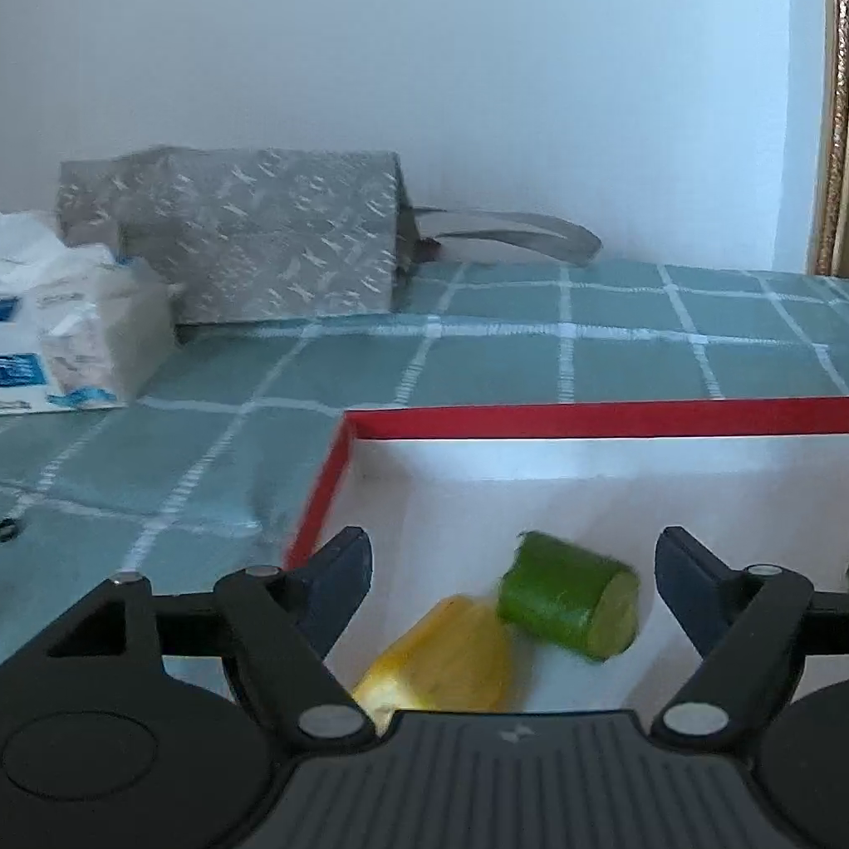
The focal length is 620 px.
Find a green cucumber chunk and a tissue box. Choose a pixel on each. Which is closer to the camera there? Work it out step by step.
Green cucumber chunk: at (569, 596), depth ~ 17.5 cm
Tissue box: at (80, 344), depth ~ 30.0 cm
Compare the depths: 17.5 < 30.0
Closer to the camera: green cucumber chunk
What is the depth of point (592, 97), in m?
0.642
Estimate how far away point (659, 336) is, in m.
0.417
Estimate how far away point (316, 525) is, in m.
0.212
